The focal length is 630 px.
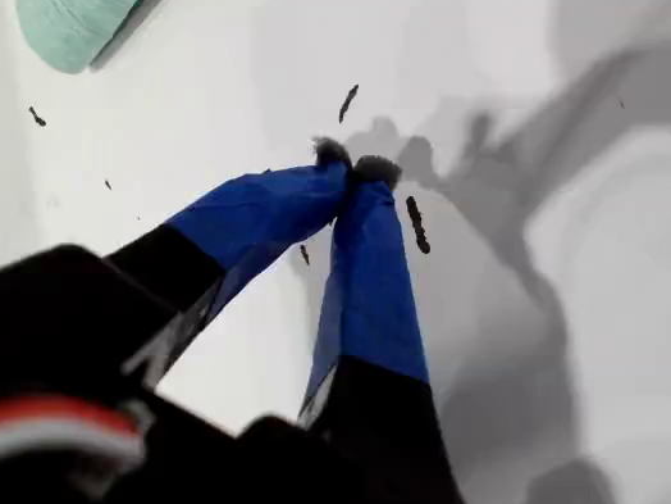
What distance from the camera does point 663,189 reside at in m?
0.109

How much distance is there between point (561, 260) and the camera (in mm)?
122

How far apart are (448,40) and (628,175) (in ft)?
0.139

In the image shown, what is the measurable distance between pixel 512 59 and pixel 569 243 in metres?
0.037

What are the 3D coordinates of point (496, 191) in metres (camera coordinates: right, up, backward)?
(0.032, 0.012, -0.125)

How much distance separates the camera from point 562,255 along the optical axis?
12.2cm

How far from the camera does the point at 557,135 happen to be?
11.6cm

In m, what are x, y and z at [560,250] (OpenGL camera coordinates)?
(0.044, 0.000, -0.122)

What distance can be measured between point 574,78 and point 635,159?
0.018m

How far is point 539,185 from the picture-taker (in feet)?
0.392

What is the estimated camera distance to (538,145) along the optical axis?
11.8 centimetres

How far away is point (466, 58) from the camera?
12.2 centimetres

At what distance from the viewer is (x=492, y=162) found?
0.408ft

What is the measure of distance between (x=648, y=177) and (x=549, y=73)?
26 mm

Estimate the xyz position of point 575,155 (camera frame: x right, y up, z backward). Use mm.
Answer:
(44, 18, -115)

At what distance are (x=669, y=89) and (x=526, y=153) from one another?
2.6 cm

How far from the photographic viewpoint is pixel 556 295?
0.124m
